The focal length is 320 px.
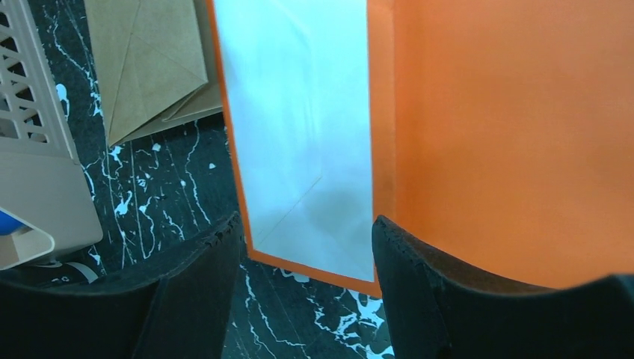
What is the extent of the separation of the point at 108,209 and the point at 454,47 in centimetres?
26.7

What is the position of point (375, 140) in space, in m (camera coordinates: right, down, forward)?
(0.032, -0.021, 0.158)

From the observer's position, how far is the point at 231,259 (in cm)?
13.3

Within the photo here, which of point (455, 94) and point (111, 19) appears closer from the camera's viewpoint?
point (455, 94)

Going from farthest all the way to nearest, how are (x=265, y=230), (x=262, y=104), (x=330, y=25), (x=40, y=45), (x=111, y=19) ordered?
1. (x=40, y=45)
2. (x=111, y=19)
3. (x=265, y=230)
4. (x=262, y=104)
5. (x=330, y=25)

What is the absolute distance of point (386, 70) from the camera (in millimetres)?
152

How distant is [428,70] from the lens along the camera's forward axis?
6.22 inches

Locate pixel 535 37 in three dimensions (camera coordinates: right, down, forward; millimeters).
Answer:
(100, -65, 142)

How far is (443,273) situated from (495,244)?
0.369ft

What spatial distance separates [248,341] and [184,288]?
17.8 cm

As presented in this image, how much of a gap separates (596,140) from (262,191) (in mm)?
165

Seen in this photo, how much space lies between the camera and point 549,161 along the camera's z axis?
0.153 meters

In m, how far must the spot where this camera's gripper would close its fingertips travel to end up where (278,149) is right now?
0.045

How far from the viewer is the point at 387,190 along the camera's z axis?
0.551 ft

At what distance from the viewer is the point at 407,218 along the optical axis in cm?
18.3

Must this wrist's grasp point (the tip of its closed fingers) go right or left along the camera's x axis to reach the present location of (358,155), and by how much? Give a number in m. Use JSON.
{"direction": "right", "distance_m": 0.026}

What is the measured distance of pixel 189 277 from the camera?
87 millimetres

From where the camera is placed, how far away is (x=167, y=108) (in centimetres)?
18.6

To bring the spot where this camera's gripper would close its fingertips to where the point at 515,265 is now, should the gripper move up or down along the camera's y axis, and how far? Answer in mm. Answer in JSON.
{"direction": "down", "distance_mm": 26}

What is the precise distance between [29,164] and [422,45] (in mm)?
263

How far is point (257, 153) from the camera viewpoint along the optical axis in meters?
0.179

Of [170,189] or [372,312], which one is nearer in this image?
[372,312]

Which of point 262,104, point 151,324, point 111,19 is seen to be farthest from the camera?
point 111,19

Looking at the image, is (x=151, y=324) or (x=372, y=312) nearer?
(x=151, y=324)

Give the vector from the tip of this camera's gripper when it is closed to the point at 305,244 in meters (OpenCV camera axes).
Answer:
(-0.001, 0.016, 0.031)

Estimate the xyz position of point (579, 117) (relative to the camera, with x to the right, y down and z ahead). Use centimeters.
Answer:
(12.2, -2.9, 14.5)

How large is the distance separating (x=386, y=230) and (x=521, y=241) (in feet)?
0.301
